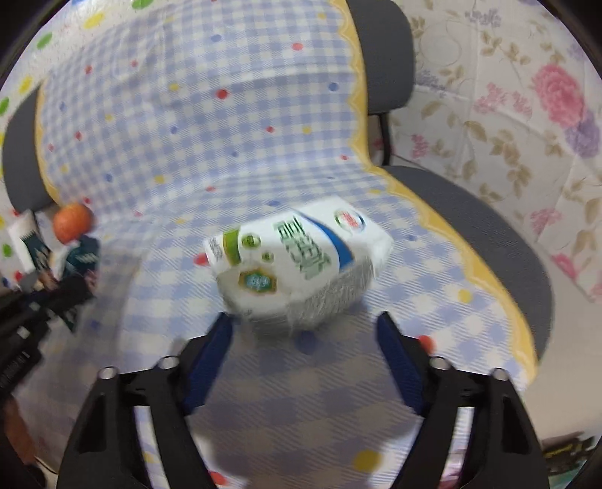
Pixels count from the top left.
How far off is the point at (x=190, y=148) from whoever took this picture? 29.0 cm
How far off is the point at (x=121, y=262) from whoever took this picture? 18.7 cm
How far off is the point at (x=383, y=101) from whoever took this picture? 29.3 cm
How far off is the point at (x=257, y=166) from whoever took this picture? 33.5 cm
